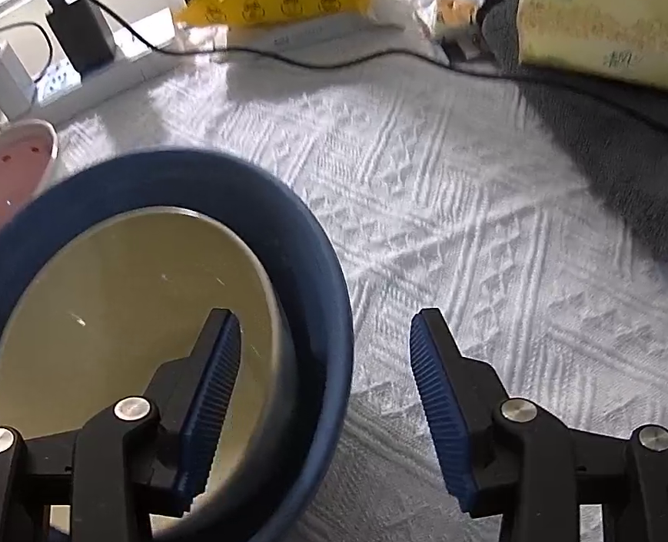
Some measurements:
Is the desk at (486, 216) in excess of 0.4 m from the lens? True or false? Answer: False
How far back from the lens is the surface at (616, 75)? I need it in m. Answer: 0.205 m
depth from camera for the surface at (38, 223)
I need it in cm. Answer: 17.3 cm
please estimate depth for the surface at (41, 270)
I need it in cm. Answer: 16.5 cm
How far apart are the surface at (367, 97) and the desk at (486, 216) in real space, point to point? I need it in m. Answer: 0.118 m
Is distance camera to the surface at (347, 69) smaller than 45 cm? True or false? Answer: True
